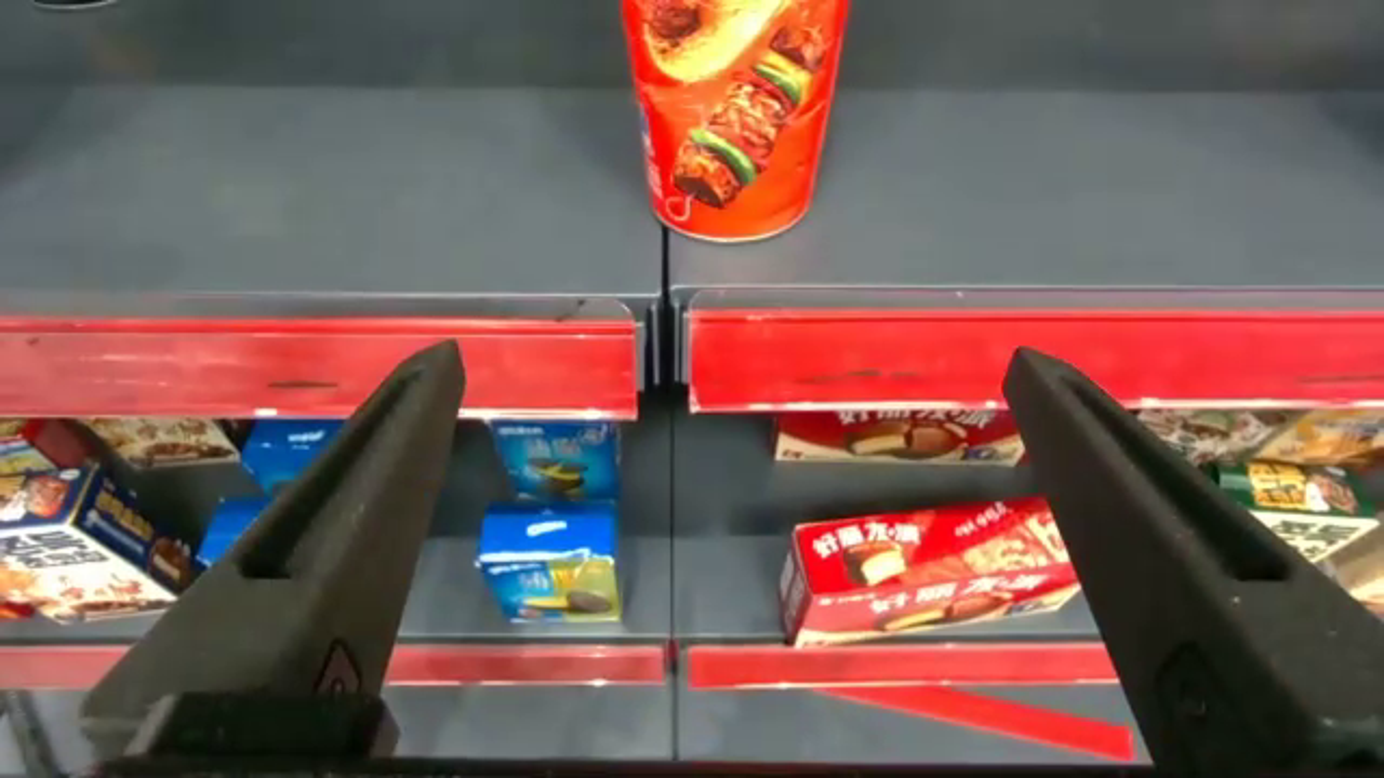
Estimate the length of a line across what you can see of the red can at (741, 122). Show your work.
Real size: about 6.3 cm
Edge pixels: (643, 122), (829, 122)
Apparent size = 829 - 643 = 186 px
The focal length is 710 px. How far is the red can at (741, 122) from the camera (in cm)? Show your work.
Distance = focal length * real size / apparent size = 710 * 6.3 / 186 = 24.0 cm
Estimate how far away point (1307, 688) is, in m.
0.065
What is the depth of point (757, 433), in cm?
62.5
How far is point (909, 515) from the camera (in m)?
0.492
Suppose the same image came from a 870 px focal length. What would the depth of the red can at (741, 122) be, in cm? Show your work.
Distance = focal length * real size / apparent size = 870 * 6.3 / 186 = 29.5 cm
